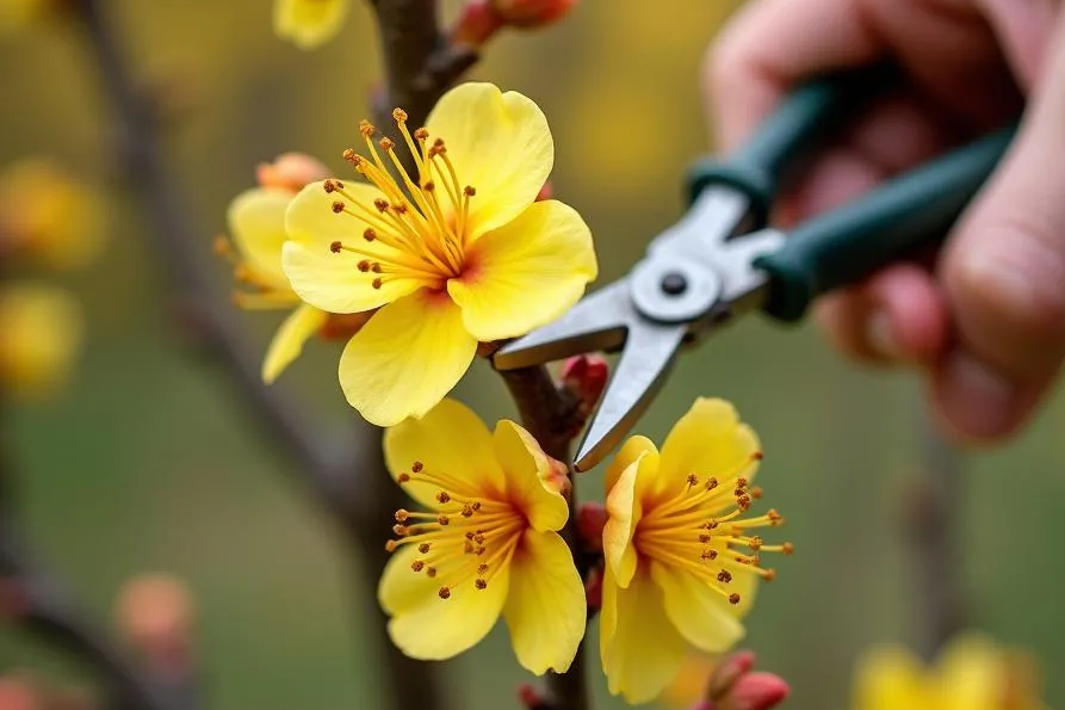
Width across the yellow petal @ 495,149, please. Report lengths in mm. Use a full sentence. The width of the yellow petal @ 495,149 is 18 mm.
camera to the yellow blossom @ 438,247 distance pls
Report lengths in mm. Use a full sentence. Seen from the camera, the yellow blossom @ 438,247 lies at a depth of 252 mm.
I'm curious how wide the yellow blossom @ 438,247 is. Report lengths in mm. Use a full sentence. The yellow blossom @ 438,247 is approximately 45 mm in width.
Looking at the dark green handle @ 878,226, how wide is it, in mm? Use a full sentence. The dark green handle @ 878,226 measures 13 mm across.
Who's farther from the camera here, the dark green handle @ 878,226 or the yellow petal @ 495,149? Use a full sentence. Comparing the yellow petal @ 495,149 and the dark green handle @ 878,226, the more distant object is the dark green handle.
